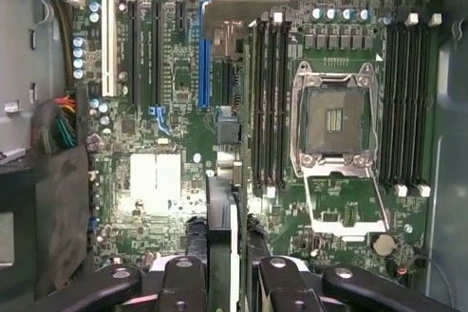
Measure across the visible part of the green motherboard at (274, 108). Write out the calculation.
Real size: about 30.5 cm
Endpoints: (89, 117), (433, 101)
Apparent size = sqrt((433 - 89)^2 + (117 - 101)^2) = 344 px
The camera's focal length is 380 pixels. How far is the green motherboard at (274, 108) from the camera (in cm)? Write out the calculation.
Depth = focal length * real size / apparent size = 380 * 30.5 / 344 = 33.7 cm
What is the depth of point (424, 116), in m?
0.328
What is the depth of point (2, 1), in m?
0.228
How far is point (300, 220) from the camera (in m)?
0.340
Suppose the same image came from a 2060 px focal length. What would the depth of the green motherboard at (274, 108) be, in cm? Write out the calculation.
Depth = focal length * real size / apparent size = 2060 * 30.5 / 344 = 182.6 cm
